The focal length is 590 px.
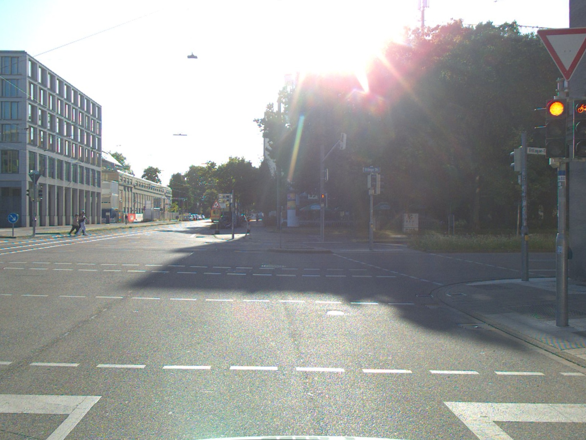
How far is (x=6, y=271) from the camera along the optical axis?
15.5 metres

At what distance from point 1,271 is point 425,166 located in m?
32.6

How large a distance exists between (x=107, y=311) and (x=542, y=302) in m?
7.68

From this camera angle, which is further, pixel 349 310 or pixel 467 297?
pixel 467 297

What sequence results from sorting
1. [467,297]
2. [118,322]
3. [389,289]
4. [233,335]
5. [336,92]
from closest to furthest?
[233,335], [118,322], [467,297], [389,289], [336,92]

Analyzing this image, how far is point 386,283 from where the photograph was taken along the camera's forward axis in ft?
48.1

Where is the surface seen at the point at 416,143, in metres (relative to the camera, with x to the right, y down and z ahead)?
(8.70, -5.14, 41.76)

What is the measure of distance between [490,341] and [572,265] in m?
7.95

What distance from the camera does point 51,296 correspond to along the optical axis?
1104cm

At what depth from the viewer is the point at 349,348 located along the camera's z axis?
734 cm

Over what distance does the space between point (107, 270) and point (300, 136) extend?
35928 mm

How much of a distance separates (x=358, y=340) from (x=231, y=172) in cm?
6996

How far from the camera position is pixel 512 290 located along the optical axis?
41.2ft

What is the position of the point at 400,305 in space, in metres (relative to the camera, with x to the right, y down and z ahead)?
(2.03, 1.53, 11.18)

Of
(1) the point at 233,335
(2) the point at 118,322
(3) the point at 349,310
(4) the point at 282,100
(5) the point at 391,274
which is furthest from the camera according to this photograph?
(4) the point at 282,100

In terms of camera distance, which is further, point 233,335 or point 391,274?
point 391,274

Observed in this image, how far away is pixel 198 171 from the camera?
78432 millimetres

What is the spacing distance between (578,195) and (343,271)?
21.1 feet

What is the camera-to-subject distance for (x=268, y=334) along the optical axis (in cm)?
806

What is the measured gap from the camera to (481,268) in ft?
60.6

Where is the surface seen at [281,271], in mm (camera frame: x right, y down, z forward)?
(-323, 1421, 17172)

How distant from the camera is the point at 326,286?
13.9 meters

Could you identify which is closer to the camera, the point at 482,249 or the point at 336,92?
the point at 482,249
